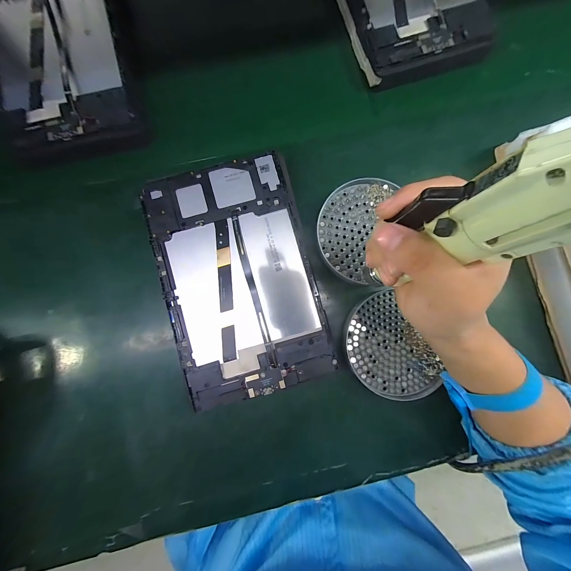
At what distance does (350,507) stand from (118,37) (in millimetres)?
595

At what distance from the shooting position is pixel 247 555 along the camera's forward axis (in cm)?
26.3

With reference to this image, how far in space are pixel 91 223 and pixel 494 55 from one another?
0.57 meters

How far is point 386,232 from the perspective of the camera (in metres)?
0.15

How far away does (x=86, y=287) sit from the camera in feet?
1.03

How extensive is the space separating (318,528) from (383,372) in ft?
0.62

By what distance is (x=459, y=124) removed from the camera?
0.30m

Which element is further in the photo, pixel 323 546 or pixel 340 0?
pixel 340 0

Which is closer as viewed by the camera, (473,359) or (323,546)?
(473,359)

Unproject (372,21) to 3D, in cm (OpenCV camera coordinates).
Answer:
(9.8, -29.7, 28.0)

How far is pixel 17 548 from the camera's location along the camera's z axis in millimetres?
247

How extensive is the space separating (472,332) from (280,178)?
0.723 feet

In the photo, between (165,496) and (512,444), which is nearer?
(512,444)

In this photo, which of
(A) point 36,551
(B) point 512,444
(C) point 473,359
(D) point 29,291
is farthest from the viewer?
(D) point 29,291

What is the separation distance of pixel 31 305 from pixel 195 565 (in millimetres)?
415

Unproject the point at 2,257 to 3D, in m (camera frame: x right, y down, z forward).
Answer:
(-0.376, -0.037, 0.331)

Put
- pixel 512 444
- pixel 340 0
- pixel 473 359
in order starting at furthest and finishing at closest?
1. pixel 340 0
2. pixel 512 444
3. pixel 473 359

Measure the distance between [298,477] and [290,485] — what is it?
1.2 cm

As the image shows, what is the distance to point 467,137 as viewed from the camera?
0.30 meters

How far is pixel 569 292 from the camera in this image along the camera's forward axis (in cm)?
25.8

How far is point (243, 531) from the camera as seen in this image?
0.29 metres

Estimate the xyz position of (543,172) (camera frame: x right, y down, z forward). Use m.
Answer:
(0.089, -0.039, 0.086)

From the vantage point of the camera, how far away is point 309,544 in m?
0.27
